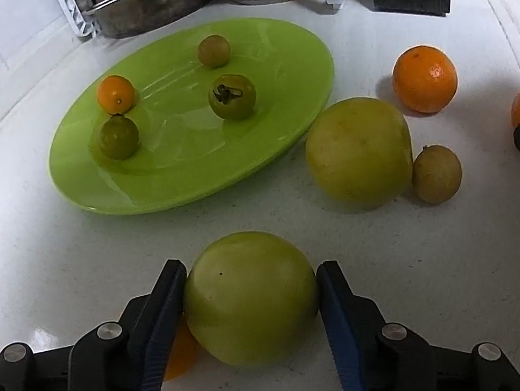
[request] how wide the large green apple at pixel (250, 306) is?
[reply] 4.1 centimetres
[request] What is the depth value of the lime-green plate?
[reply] 20.2 centimetres
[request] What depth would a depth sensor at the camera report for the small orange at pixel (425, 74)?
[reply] 16.4 centimetres
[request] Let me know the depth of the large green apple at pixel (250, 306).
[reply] 9.3 centimetres
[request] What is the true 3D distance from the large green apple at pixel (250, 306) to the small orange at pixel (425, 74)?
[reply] 15.5 centimetres
